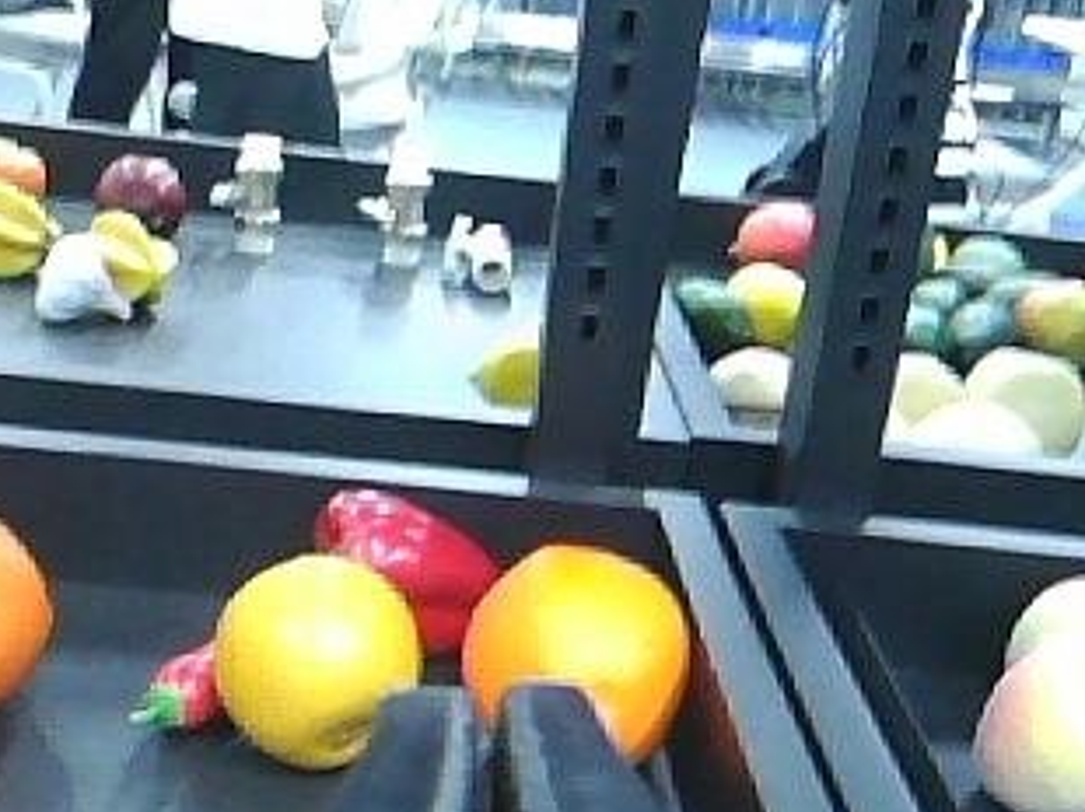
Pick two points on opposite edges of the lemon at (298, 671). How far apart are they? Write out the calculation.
Physical size ≈ 8.1 cm
Opposite edges: (250, 736), (374, 571)
Size in the image = √((374 - 250)² + (736 - 571)²) = 206 px
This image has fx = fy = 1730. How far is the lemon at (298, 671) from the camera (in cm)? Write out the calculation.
Distance from the camera = focal length · physical size / size in the image = 1730 · 8.1 / 206 = 68.0 cm
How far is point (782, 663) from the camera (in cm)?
70.3
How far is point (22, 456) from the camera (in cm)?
83.2
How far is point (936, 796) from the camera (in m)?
0.663
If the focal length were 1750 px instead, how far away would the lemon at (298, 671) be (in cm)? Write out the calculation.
Distance from the camera = focal length · physical size / size in the image = 1750 · 8.1 / 206 = 68.8 cm
